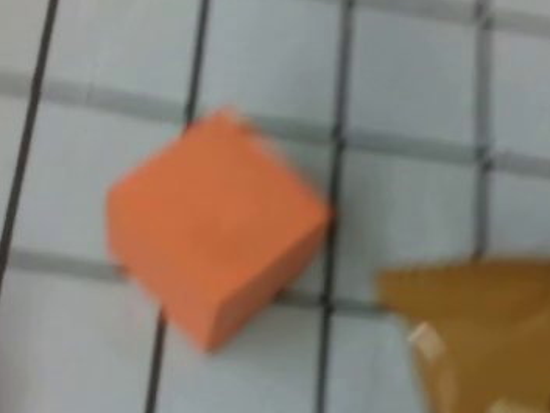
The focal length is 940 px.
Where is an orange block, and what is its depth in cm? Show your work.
Position in the image: (215, 225)
Edge pixels: (153, 158), (275, 291)
Apparent span = √((275 − 153)² + (291 − 158)²) = 180 px
True span ≈ 4.1 cm
Distance from the camera = focal length × true span ÷ apparent span = 940 × 4.1 ÷ 180 = 21.4 cm
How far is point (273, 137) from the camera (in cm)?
24.0
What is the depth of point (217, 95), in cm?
24.1
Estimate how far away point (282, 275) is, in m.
0.213
